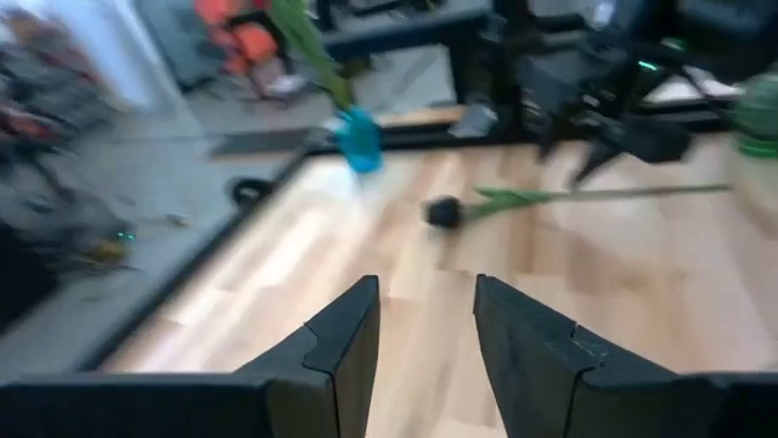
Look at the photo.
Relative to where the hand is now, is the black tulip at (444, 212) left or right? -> right
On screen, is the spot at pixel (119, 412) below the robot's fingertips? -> yes
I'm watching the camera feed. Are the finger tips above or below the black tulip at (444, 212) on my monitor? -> below
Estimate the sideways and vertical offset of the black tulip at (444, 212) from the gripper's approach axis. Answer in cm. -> right 5.0; down 9.2
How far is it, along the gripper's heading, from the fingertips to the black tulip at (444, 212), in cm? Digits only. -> 34.5
